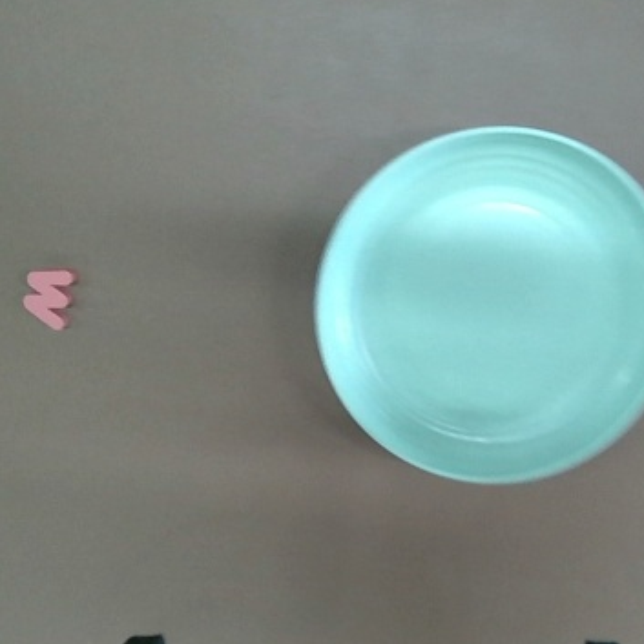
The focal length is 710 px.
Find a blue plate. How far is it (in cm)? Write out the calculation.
Position in the image: (498, 312)
Endpoints: (498, 128), (498, 482)
Size in the image = 482 − 128 = 354 px
True size ≈ 19.7 cm
Distance = focal length × true size / size in the image = 710 × 19.7 / 354 = 39.5 cm
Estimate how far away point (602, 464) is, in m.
0.447
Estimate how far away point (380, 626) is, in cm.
48.3
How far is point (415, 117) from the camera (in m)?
0.379
